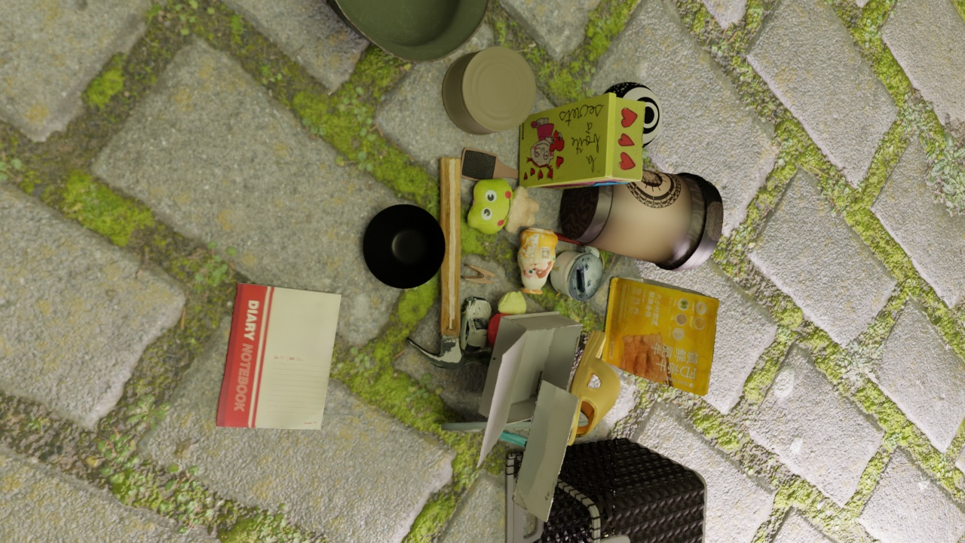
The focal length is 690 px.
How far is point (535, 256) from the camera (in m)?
1.111
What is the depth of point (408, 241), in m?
1.012
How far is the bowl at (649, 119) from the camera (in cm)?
118.9
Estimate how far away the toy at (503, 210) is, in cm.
111.1
